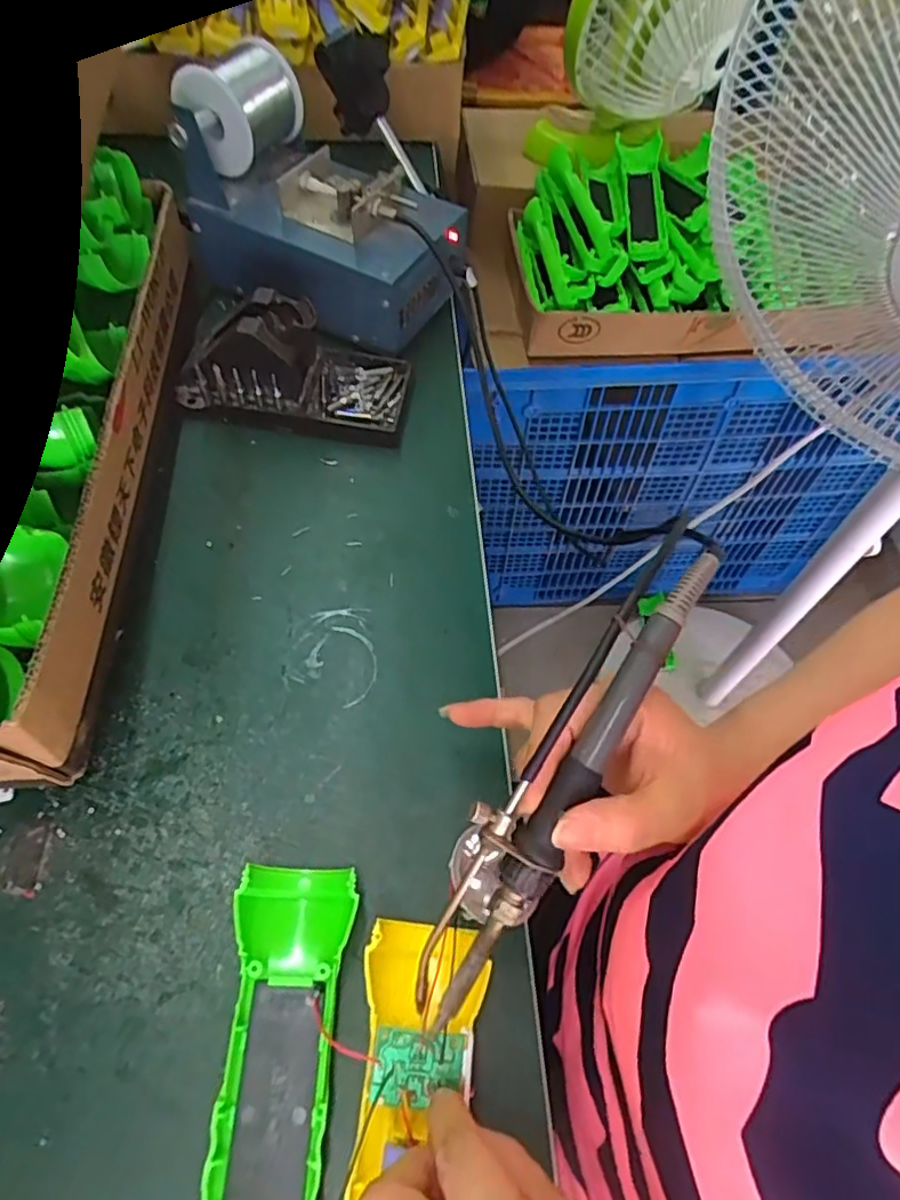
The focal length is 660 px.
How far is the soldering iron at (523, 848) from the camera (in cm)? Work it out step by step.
Opposite edges: (712, 541), (428, 1029)
Actual span parallel to the image plane ≈ 21.3 cm
Span in pixels = √((712 - 428)² + (1029 - 541)²) = 565 px
Depth = focal length · actual span / span in pixels = 660 · 21.3 / 565 = 24.9 cm
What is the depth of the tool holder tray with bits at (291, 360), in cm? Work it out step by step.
Opposite edges: (191, 348), (410, 388)
Actual span parallel to the image plane ≈ 15.4 cm
Span in pixels = √((410 - 191)² + (388 - 348)²) = 223 px
Depth = focal length · actual span / span in pixels = 660 · 15.4 / 223 = 45.6 cm
